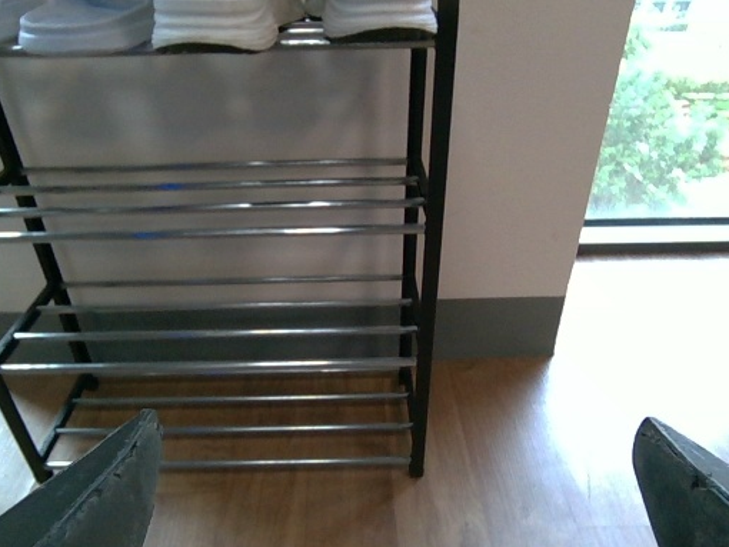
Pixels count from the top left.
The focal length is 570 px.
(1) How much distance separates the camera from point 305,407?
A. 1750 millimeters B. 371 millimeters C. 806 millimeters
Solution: C
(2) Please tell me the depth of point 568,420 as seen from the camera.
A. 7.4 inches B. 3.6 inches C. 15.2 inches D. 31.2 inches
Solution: D
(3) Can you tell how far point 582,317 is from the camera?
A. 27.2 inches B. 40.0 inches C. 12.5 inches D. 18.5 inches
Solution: B
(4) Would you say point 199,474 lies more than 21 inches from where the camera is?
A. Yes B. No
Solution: A
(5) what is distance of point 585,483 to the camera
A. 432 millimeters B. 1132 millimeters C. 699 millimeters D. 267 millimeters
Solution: C
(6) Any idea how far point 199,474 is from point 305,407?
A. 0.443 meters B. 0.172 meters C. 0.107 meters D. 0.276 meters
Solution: B
